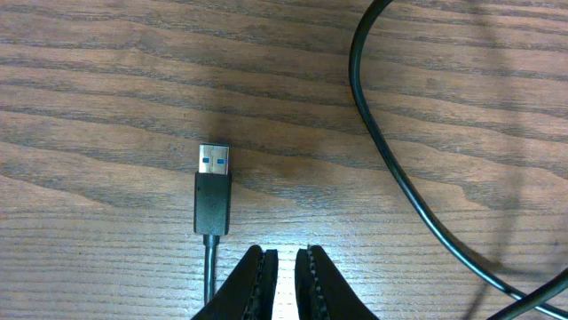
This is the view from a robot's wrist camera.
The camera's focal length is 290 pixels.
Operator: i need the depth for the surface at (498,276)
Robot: 14.0 centimeters
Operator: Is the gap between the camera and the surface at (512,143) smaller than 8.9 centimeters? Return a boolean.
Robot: false
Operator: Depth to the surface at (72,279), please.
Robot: 13.2 centimeters
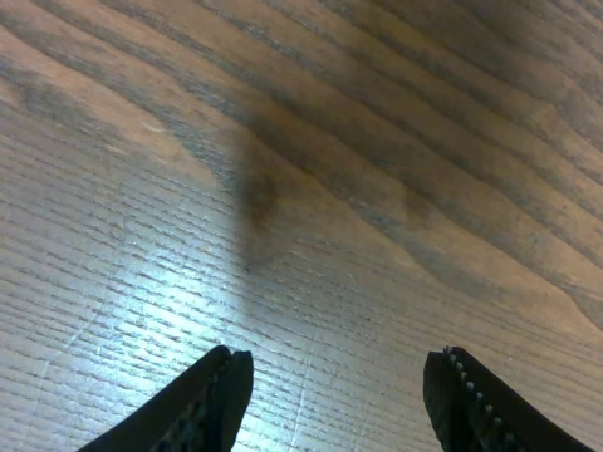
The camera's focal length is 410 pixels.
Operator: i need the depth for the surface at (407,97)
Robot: 12.7 centimeters
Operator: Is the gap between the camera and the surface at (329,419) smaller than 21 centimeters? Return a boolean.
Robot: true
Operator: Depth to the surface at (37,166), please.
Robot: 12.7 centimeters
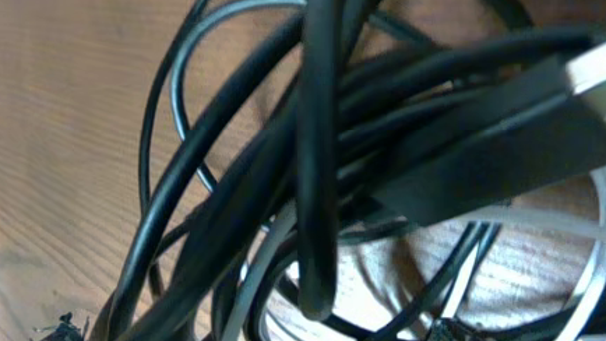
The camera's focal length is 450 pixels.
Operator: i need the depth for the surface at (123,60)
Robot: 21.6 centimeters
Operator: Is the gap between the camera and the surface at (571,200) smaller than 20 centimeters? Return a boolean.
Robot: true
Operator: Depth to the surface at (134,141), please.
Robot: 21.7 centimeters
